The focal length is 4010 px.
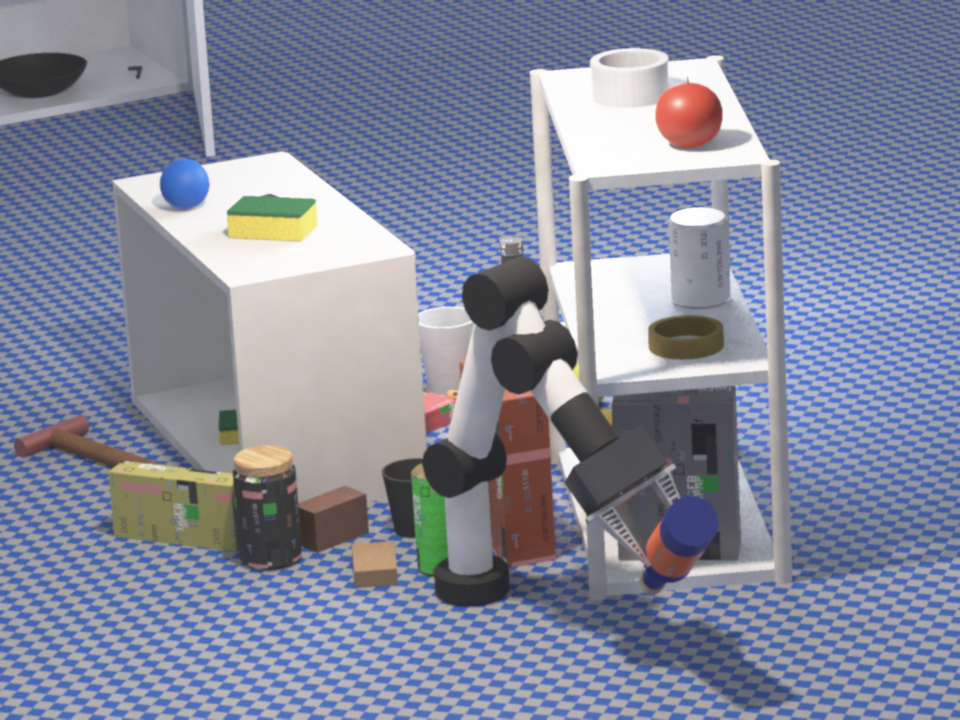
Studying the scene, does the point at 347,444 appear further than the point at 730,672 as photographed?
Yes

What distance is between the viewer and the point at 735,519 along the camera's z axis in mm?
4861

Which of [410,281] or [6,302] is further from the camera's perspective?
[6,302]

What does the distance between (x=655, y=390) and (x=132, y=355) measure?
1022 mm

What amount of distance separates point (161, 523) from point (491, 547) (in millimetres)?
468

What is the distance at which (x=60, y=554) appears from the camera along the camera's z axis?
199.04 inches

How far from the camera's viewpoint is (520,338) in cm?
463.4

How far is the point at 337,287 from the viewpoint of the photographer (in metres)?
5.053

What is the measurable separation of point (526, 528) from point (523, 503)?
34 millimetres

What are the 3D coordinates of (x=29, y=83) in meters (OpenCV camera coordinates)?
(-0.773, -0.474, 6.877)

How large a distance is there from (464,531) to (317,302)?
0.408 meters

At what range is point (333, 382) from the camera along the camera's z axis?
16.706ft

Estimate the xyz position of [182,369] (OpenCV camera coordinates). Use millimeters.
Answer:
(-412, 13, 5547)

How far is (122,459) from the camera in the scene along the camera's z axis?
5295 millimetres

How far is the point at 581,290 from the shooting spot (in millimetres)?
4694

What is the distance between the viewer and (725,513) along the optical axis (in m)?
4.859
